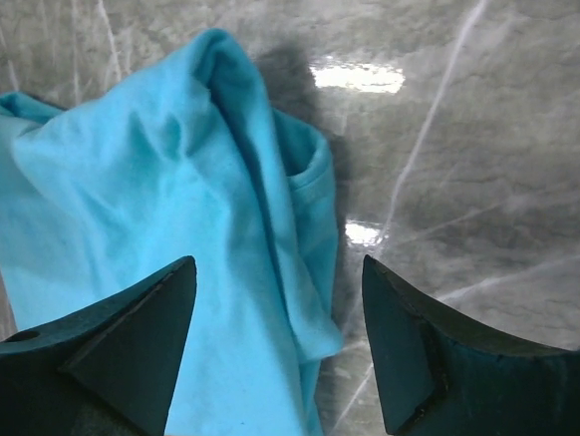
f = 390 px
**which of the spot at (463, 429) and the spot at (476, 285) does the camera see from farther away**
the spot at (476, 285)

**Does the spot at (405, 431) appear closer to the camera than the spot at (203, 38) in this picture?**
yes

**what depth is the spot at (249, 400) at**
20.3cm

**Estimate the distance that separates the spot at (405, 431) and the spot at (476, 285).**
8.9cm

